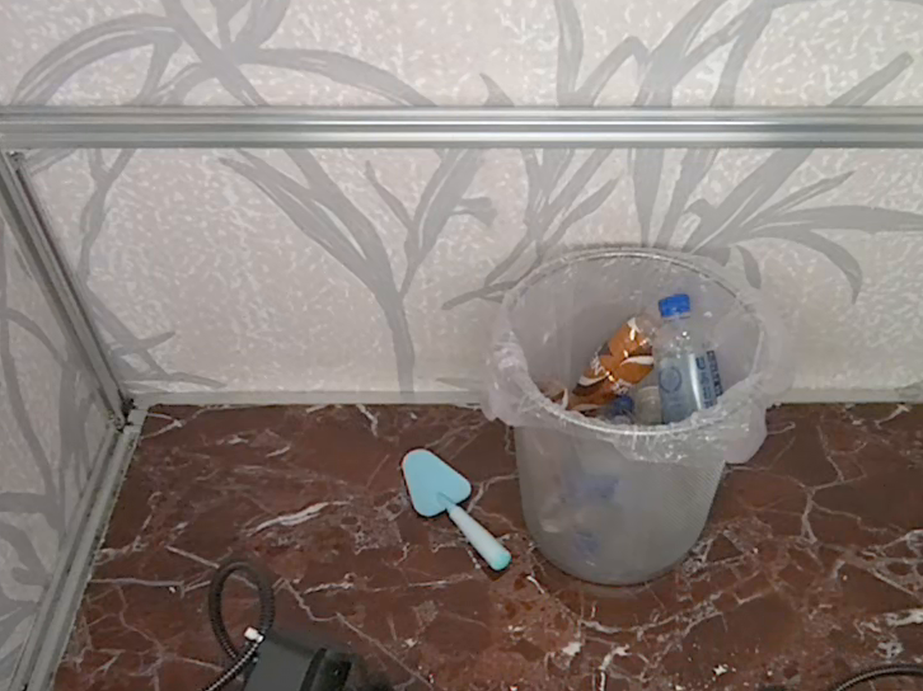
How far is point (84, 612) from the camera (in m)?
1.03
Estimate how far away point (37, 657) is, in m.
1.06
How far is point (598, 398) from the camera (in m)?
1.06
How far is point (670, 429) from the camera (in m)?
0.82
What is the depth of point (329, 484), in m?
1.15
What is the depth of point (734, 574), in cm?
106.7
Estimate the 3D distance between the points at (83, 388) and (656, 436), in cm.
79.7
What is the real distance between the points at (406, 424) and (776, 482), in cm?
47.7
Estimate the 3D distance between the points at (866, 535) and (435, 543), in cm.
51.2
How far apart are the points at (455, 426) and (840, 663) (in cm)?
54.8
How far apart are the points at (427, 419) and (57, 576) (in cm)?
48.7
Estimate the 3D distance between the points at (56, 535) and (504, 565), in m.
0.56
